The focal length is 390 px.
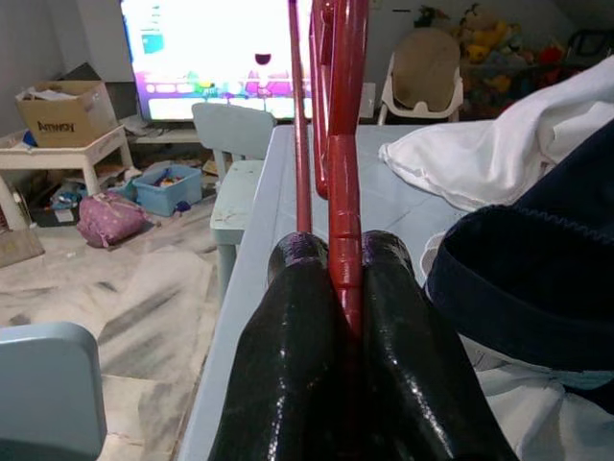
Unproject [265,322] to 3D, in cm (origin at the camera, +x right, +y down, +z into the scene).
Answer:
(-0.7, 1.5, 6.3)

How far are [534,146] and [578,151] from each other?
0.474 ft

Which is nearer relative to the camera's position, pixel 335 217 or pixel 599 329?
pixel 335 217

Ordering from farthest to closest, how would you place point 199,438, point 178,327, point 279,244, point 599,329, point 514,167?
point 178,327
point 514,167
point 199,438
point 599,329
point 279,244

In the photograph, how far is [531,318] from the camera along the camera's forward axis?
14.3 centimetres

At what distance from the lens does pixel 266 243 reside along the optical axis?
327 mm

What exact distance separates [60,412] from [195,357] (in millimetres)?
785

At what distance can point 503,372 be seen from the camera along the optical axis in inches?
6.97

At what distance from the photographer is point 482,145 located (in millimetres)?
370

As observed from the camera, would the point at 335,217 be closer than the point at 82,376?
Yes

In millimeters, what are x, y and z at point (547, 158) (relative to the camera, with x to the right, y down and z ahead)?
(202, -60, 328)

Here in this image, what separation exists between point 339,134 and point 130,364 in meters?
1.234

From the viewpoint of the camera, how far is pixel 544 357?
0.152 meters

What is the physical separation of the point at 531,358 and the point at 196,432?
0.150 metres

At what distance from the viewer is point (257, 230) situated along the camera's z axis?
34.6cm

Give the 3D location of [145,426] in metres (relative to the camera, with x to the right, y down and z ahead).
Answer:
(-0.412, 0.495, 0.970)

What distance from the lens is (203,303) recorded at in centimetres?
135.5

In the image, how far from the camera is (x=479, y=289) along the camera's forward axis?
0.156 m

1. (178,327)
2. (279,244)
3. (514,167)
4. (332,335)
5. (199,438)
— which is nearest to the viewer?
(332,335)

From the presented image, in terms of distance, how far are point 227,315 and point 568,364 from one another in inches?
7.19

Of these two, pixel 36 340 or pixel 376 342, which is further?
pixel 36 340

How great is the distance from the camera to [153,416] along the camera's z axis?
0.994m

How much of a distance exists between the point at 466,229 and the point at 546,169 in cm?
20.7
